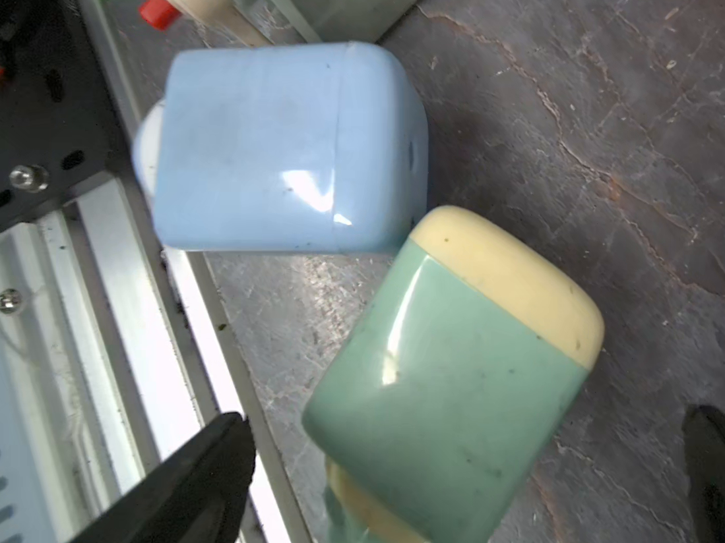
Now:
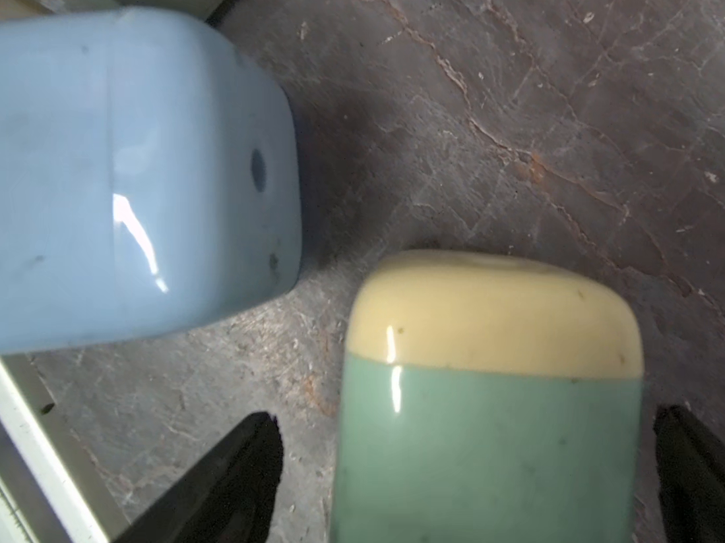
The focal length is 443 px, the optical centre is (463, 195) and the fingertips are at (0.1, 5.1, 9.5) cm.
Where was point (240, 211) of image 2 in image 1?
[401, 180]
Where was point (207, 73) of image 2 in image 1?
[393, 89]
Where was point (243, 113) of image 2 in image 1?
[408, 118]
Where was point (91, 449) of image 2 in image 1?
[249, 362]
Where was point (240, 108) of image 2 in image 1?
[407, 114]
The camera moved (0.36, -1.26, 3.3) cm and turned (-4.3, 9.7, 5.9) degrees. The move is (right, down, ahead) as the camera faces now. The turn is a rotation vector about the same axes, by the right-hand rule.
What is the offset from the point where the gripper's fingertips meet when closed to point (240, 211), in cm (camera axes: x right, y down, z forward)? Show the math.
Same point in image 1: (401, 180)
Lens distortion: small
Corrected for the turn = (401, 180) rotated by (4.3, -9.7, -5.9) degrees = (318, 156)
Shift in x = 318 - 240 = 78 px
Pixels from centre = 318 - 463 = -145 px
Depth = (focal length × move right - pixels from centre × move ahead) / shift = (443 × 0.36 - (-145) × 3.3) / 78 = (159.48 - (-478.5)) / 78 = 637.98 / 78 = 8.2 cm
Right of the camera = (x - centre x) × depth / focal length = (240 - 463) × 8.2 / 443 = -4.1 cm
Down from the camera = (y - centre y) × depth / focal length = (211 - 195) × 8.2 / 443 = 0.3 cm
From the fingertips = (right, down, depth) - fingertips = (-4.1, 0.3, 8.2) - (0.1, 5.1, 9.5) = (-4.2, -4.8, -1.3) cm
If I closed now, would that point be between the fingertips? no
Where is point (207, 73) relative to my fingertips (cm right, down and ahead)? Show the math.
Same point in image 1: (393, 89)
Lens distortion: small
Corrected for the turn = (393, 89) rotated by (4.3, -9.7, -5.9) degrees = (298, 60)
Shift in x = 298 - 207 = 91 px
Pixels from centre = 298 - 463 = -165 px
Depth = (focal length × move right - pixels from centre × move ahead) / shift = (443 × 0.36 - (-165) × 3.3) / 91 = (159.48 - (-544.5)) / 91 = 703.98 / 91 = 7.7 cm
Right of the camera = (x - centre x) × depth / focal length = (207 - 463) × 7.7 / 443 = -4.4 cm
Down from the camera = (y - centre y) × depth / focal length = (73 - 195) × 7.7 / 443 = -2.1 cm
From the fingertips = (right, down, depth) - fingertips = (-4.4, -2.1, 7.7) - (0.1, 5.1, 9.5) = (-4.5, -7.2, -1.8) cm
If I closed now, would that point be between the fingertips? no
